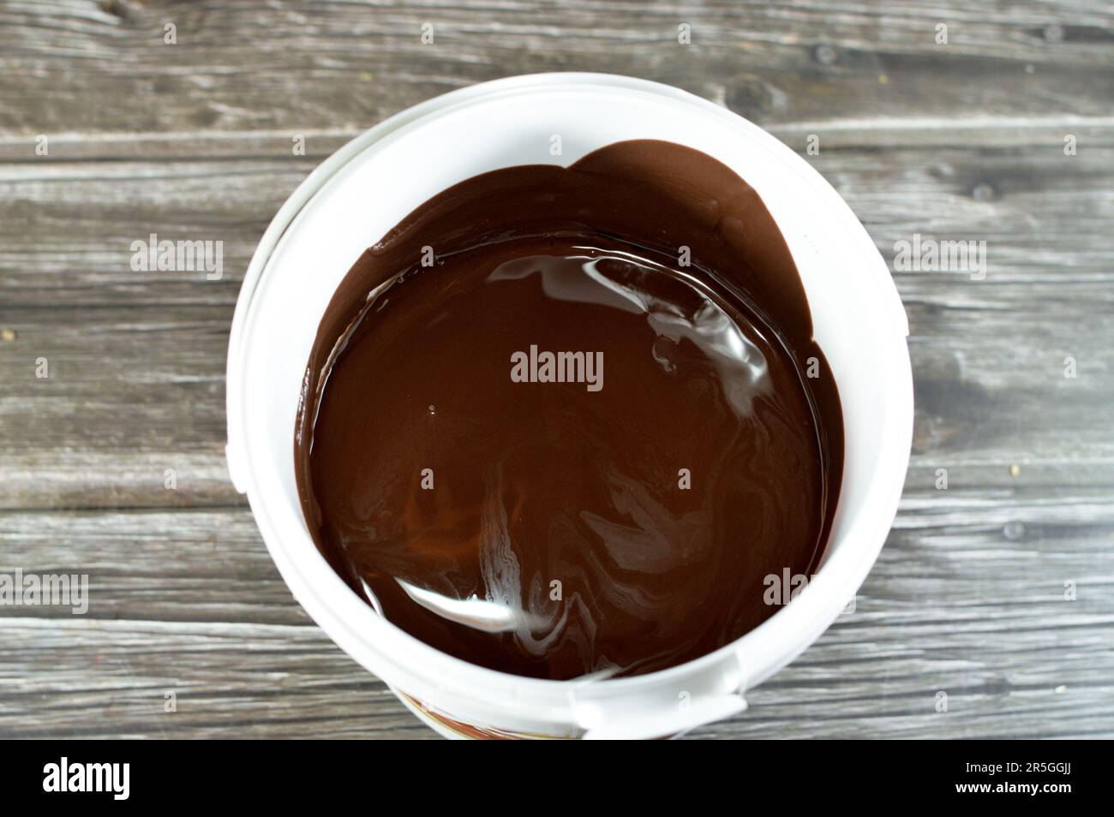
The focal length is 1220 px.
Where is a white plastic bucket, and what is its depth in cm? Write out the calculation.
Location: (523, 140)
Edge pixels: (272, 229), (879, 546)
Apparent span = √((879 − 272)² + (546 − 229)²) = 685 px
Real span ≈ 17.9 cm
Depth = focal length × real span ÷ apparent span = 1220 × 17.9 ÷ 685 = 31.9 cm
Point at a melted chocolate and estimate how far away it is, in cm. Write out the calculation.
Location: (575, 438)
Edge pixels: (330, 559), (798, 283)
Apparent span = √((798 − 330)² + (559 − 283)²) = 543 px
Real span ≈ 15.6 cm
Depth = focal length × real span ÷ apparent span = 1220 × 15.6 ÷ 543 = 35.0 cm
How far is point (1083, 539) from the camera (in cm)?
41.4
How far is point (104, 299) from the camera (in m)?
0.41
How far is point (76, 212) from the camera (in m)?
0.42
